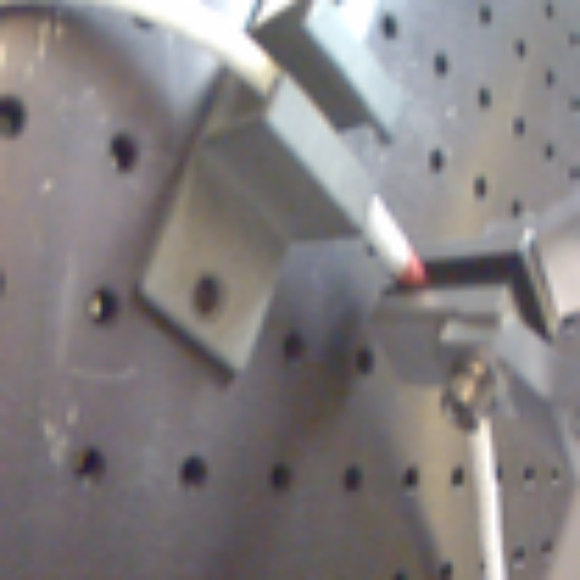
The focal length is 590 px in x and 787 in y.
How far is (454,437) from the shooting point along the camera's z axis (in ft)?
0.579

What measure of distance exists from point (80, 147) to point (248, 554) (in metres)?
0.077

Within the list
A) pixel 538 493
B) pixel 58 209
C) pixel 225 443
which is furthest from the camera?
pixel 538 493

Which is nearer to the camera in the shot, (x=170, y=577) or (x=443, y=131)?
(x=170, y=577)

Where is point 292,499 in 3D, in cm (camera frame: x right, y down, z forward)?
(0.1, 3.8, 13.7)

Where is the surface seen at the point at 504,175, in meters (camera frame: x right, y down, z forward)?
(0.075, -0.030, 0.194)

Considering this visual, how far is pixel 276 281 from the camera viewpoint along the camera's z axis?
5.28 inches

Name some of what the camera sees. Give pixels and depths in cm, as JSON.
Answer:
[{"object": "grey clip", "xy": [231, 237], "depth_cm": 12.3}]

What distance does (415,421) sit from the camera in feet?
0.540

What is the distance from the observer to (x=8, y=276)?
0.097 meters

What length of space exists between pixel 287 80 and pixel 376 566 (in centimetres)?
10.4

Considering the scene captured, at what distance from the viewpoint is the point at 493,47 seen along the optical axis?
0.191 meters

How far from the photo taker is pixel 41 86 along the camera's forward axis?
0.330ft

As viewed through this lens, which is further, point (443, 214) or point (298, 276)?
point (443, 214)

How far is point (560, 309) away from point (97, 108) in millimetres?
99

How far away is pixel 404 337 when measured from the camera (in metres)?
0.126

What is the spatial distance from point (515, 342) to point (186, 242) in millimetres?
65

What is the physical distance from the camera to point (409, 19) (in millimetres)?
163
